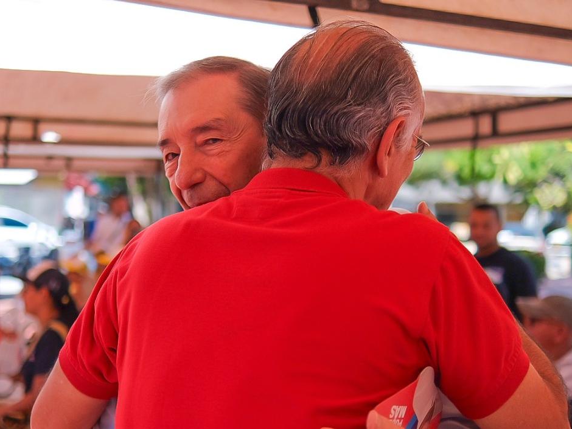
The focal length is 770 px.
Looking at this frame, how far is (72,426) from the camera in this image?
1146mm

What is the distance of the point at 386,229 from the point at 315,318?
13cm

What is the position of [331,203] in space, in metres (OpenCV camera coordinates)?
(0.06, -0.01, 0.92)

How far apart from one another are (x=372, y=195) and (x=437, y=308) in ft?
0.71

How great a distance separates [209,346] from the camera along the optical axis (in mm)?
904

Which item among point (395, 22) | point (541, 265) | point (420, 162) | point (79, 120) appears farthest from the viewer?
point (420, 162)

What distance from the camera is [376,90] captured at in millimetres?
936

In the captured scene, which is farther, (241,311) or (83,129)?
(83,129)

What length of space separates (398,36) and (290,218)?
1455mm

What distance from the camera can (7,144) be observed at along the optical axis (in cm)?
595

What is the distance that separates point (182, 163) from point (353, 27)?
381mm

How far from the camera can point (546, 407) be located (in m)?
0.93

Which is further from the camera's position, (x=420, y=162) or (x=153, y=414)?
(x=420, y=162)

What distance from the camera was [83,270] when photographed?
6.92 m

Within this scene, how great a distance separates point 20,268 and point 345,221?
14939 mm

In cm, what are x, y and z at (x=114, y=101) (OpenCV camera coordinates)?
(-118, -78, 526)

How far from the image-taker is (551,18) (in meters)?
2.47

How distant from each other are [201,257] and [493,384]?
1.22ft

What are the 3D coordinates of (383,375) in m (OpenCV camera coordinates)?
(0.11, 0.19, 0.89)

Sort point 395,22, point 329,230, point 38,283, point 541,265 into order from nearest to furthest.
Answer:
1. point 329,230
2. point 395,22
3. point 38,283
4. point 541,265

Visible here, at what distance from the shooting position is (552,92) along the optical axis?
2801 mm

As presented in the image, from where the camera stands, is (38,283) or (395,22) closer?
(395,22)

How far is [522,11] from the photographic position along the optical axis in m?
2.44
